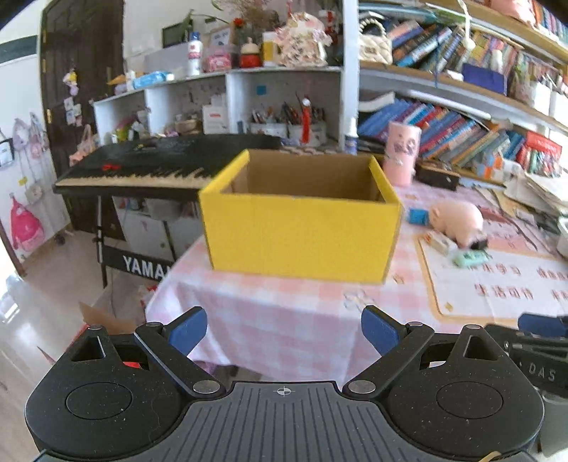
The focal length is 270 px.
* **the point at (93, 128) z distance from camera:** 127 cm
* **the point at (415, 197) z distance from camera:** 58 cm
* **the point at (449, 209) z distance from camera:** 41 cm
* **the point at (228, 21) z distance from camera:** 77 cm
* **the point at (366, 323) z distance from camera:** 13 cm
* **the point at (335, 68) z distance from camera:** 66 cm
